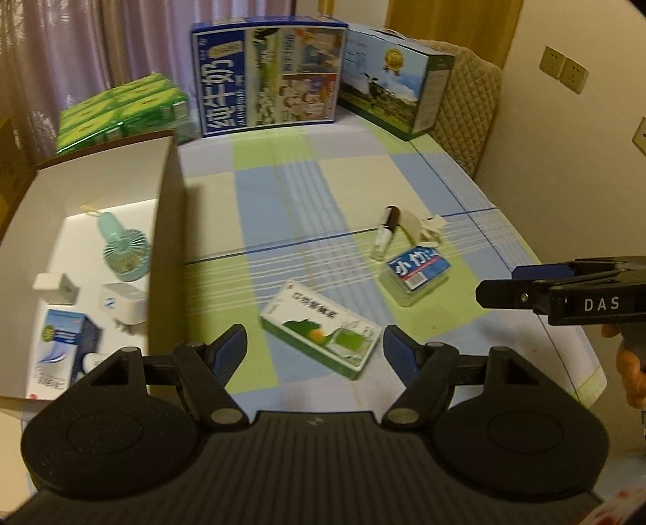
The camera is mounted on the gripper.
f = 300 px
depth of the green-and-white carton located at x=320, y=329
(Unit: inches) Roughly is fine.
Close to 11 in.
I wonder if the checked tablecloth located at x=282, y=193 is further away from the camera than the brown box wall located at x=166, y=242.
yes
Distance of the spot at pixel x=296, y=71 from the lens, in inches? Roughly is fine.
19 in from the camera.
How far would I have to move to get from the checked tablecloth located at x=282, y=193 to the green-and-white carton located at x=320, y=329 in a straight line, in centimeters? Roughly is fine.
Close to 24 cm.
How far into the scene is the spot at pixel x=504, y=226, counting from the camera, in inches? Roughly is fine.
Depth: 18 in.
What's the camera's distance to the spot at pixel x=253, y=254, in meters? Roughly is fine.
Roughly 0.38 m.
